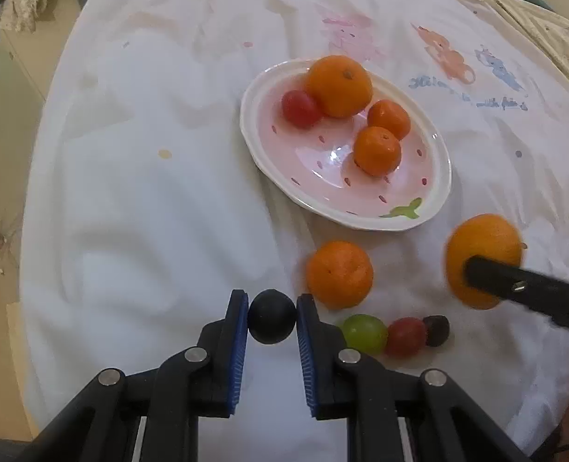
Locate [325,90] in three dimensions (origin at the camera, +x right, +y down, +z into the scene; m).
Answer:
(0.037, -0.123, 0.227)

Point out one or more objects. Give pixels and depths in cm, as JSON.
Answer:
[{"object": "smaller mandarin", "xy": [340, 273], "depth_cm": 17.0}, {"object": "green grape", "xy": [364, 334], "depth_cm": 16.7}, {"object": "red tomato", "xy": [407, 336], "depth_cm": 16.8}, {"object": "cloth", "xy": [139, 191], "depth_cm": 17.3}, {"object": "plate", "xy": [429, 211], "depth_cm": 21.0}, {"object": "dark grape", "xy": [271, 316], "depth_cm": 11.1}]

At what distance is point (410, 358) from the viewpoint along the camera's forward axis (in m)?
0.175

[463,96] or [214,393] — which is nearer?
[214,393]

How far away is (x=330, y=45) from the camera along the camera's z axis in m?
0.297

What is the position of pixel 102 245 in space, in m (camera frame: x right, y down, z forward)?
(-0.118, 0.010, 0.160)

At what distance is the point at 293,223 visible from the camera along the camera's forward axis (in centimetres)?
20.2

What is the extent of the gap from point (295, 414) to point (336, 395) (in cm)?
10.4

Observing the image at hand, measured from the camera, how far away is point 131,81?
0.210 meters

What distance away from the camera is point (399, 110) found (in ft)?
0.780

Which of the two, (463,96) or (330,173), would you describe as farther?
(463,96)

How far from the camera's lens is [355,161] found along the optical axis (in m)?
0.239

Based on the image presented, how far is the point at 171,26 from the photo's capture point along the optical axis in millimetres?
253

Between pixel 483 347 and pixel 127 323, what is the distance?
0.260 meters

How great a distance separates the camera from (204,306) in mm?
162

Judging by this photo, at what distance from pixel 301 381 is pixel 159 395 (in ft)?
0.403

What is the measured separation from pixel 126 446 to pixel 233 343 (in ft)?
0.154

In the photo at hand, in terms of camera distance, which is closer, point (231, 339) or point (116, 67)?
point (231, 339)
